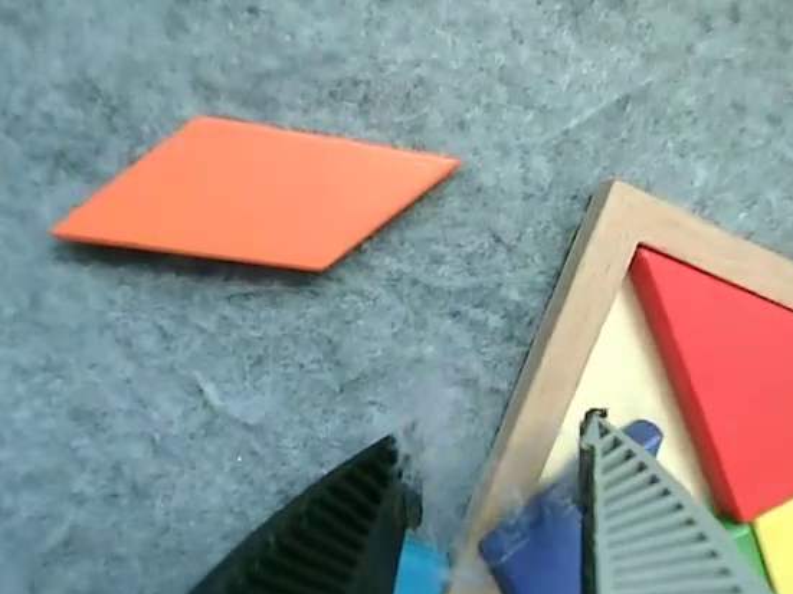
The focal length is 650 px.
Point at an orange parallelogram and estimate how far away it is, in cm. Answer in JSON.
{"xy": [261, 194], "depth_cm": 12.1}
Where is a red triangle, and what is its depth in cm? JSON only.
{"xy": [763, 374], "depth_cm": 14.4}
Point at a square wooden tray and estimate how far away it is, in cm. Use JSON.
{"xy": [554, 374], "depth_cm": 13.7}
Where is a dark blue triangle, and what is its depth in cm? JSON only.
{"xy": [547, 577], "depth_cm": 13.8}
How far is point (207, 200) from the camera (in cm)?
12.0
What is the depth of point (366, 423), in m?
0.139
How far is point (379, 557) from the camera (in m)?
0.106
